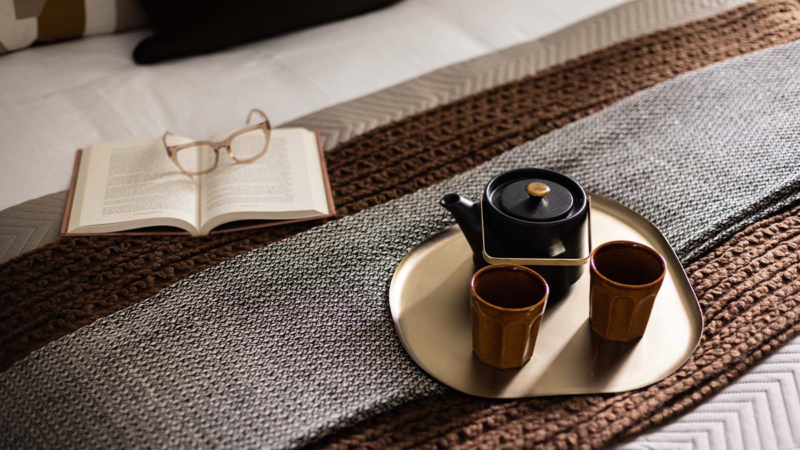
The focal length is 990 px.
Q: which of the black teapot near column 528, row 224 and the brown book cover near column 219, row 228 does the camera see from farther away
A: The brown book cover.
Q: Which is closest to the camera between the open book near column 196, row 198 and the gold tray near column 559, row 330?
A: It looks like the gold tray is nearer.
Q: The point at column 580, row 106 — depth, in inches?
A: Close to 52.6 inches.
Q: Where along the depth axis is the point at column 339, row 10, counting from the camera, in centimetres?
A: Somewhere near 157.8 centimetres.
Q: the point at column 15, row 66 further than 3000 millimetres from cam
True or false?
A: False.
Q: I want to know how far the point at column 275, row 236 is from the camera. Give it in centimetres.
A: Roughly 115.6 centimetres from the viewpoint.
